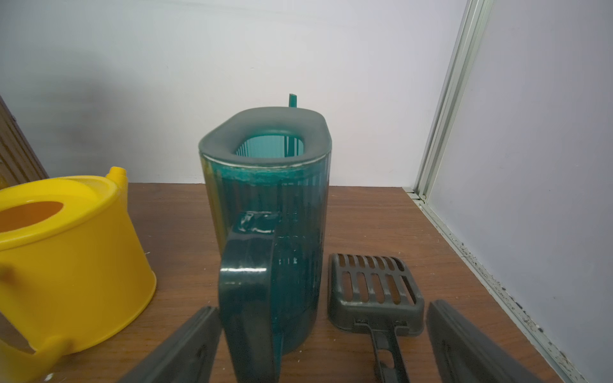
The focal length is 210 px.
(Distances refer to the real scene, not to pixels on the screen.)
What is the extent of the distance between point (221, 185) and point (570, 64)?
0.403m

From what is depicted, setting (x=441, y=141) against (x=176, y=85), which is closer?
(x=176, y=85)

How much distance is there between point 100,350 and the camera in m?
0.195

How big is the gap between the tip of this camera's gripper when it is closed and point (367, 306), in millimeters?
124

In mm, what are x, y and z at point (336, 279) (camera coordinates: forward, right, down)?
(222, 20, 83)

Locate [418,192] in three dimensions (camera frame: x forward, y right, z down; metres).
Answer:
(0.529, 0.250, 0.000)

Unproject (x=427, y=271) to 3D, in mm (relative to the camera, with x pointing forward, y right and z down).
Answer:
(295, 151, 101)

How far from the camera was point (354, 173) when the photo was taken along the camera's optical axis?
19.77 inches

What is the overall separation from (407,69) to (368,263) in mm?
372

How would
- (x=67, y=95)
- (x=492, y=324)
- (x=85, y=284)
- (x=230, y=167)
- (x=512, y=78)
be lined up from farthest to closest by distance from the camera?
1. (x=67, y=95)
2. (x=512, y=78)
3. (x=492, y=324)
4. (x=85, y=284)
5. (x=230, y=167)

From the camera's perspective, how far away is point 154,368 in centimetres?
6.0

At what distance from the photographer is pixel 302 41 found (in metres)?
0.382

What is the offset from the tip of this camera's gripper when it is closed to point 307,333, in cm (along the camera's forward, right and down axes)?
(10.8, -1.0, 7.3)

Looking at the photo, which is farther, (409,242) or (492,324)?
(409,242)

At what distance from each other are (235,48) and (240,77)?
4.3 cm

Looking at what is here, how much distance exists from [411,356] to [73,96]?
0.626 meters

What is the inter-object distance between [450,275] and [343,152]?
0.291 meters

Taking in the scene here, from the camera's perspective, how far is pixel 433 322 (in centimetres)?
8.9

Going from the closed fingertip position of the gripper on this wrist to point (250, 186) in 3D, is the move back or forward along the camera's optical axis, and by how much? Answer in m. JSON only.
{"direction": "forward", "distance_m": 0.019}

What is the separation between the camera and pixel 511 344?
216 millimetres

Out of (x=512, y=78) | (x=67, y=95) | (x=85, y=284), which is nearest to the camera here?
(x=85, y=284)

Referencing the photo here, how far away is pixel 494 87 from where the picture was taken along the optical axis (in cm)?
35.5

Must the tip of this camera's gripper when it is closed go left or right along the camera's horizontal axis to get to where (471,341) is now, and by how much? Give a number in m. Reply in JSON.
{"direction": "right", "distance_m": 0.049}

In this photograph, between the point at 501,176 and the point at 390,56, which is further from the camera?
the point at 390,56

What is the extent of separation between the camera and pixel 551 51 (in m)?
0.273

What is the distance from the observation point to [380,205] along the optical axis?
440mm

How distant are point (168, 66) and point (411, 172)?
21.07 inches
